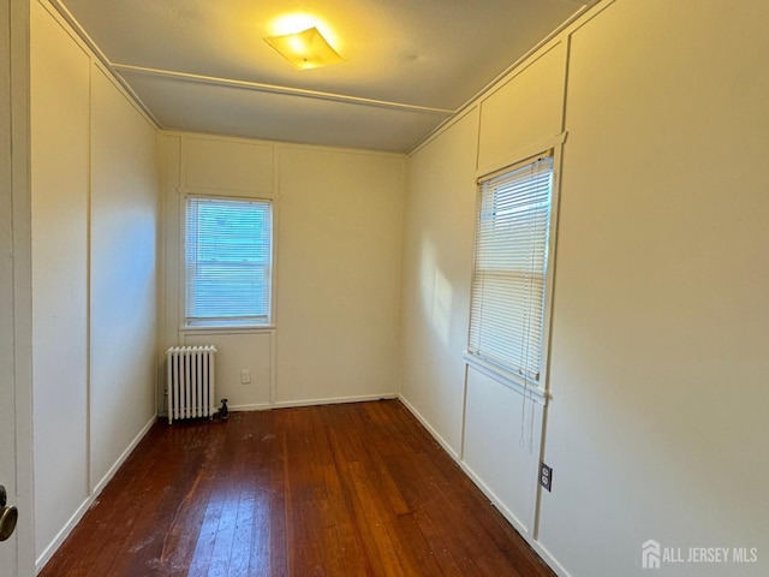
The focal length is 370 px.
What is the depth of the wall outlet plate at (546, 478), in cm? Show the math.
Opposite edges: (542, 462), (551, 491)
Real size ≈ 15.7 cm
Size in pixels = √((551 - 542)² + (491 - 462)²) = 30 px
Distance from the camera = focal length · real size / size in pixels = 370 · 15.7 / 30 = 193.6 cm
